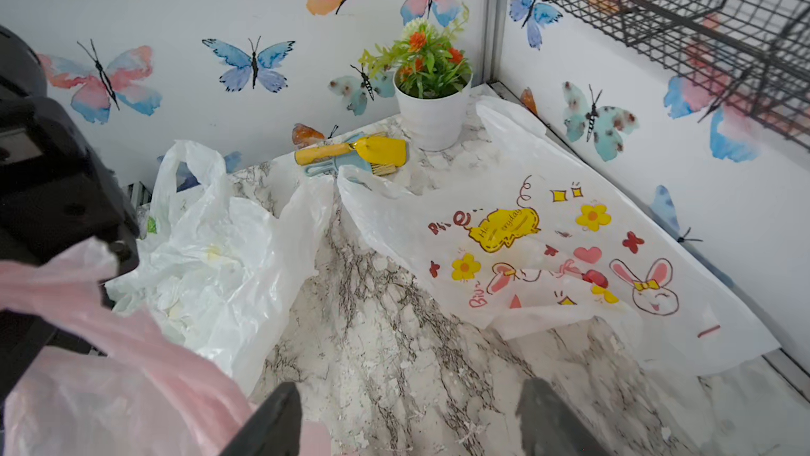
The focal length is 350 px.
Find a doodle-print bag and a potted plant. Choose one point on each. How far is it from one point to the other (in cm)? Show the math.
Doodle-print bag: pixel (549, 258), depth ≈ 39.7 cm
Potted plant: pixel (433, 105), depth ≈ 54.3 cm
Gap across the image ≈ 22.9 cm
Depth gap = 54.3 - 39.7 = 14.6 cm
Total distance = sqrt(gap across the image^2 + depth gap^2) = sqrt(22.9^2 + 14.6^2) = 27.2 cm
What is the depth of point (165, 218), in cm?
51.7
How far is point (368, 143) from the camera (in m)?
0.629
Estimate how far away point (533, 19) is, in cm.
62.1
